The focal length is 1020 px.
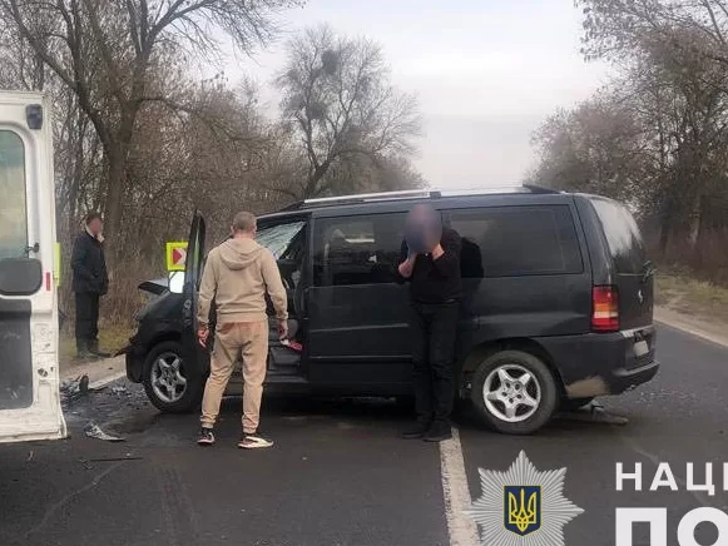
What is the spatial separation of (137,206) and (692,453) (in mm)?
18937

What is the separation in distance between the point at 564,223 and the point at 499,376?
117 centimetres

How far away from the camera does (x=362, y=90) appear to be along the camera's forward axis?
6268 cm

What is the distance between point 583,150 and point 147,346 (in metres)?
54.6

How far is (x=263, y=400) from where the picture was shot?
9.19 meters

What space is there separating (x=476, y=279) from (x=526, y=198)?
688 millimetres

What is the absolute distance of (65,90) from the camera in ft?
79.6

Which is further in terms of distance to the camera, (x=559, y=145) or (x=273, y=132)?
(x=559, y=145)

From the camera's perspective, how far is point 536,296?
24.4 feet

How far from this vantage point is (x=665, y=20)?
105ft

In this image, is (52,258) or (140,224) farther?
(140,224)

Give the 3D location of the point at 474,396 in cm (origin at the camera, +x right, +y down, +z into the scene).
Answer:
(78, 89, 755)

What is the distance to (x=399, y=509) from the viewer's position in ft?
18.0

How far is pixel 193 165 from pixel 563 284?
19.2 m

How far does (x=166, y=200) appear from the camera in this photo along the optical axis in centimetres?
2533

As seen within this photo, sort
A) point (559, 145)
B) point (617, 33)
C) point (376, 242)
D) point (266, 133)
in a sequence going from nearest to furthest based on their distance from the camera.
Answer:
1. point (376, 242)
2. point (617, 33)
3. point (266, 133)
4. point (559, 145)

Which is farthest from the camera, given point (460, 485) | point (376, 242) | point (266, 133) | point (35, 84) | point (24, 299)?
point (266, 133)

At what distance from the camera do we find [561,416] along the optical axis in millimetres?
8270

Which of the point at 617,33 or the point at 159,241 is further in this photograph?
the point at 617,33

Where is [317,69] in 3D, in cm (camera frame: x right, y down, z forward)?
(-279, -1203, 6040)

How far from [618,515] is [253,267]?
9.33 feet

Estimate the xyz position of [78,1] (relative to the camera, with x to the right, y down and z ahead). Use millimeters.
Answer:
(-5343, -5110, 18559)

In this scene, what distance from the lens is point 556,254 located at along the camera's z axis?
7420 mm
